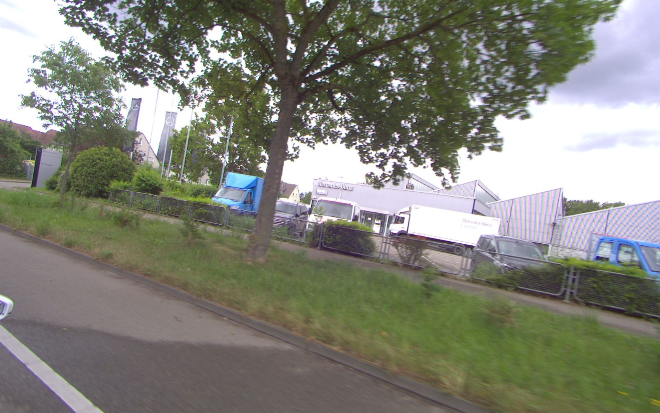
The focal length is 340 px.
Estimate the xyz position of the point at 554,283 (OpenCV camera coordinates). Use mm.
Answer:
(5683, 1664, 8637)

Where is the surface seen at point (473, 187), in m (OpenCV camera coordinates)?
(18.10, -3.44, 43.27)

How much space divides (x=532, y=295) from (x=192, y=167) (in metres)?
30.7

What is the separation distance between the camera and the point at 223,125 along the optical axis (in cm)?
3089

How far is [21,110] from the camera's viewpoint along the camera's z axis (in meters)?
11.0

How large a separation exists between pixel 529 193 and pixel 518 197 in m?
1.25

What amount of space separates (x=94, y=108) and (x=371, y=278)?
11081 mm

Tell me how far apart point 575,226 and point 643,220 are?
5511 mm

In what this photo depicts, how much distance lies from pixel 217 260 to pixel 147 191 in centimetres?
1507

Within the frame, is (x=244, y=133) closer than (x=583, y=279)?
No

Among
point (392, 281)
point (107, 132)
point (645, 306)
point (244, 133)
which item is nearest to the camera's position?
point (392, 281)

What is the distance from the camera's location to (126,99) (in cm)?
1335

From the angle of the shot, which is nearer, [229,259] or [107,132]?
[229,259]

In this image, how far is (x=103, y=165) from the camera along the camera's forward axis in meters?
20.5

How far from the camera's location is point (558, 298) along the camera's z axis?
29.8 ft

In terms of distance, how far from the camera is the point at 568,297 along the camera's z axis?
8410 mm

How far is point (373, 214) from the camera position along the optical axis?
39054mm

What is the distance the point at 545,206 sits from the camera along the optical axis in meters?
38.7

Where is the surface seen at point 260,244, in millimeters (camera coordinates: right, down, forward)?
(-1521, 587, 7279)

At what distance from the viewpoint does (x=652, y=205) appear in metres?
33.6

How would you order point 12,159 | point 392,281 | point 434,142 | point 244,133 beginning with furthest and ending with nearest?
point 12,159, point 244,133, point 392,281, point 434,142

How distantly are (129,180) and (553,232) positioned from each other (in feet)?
136

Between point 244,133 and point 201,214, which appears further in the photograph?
point 201,214
